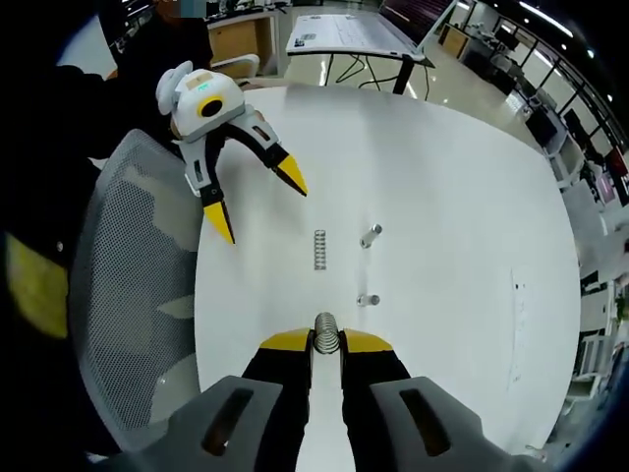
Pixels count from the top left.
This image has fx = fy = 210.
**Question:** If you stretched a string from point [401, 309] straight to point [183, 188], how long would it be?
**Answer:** 37.3cm

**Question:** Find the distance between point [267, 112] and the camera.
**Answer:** 36.4cm

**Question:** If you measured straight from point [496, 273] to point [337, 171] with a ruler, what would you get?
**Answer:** 35.1cm

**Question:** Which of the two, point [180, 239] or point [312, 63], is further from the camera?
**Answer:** point [312, 63]

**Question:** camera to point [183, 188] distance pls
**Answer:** 26.8cm

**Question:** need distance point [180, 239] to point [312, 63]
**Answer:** 241.1cm

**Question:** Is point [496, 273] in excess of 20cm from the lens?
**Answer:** yes

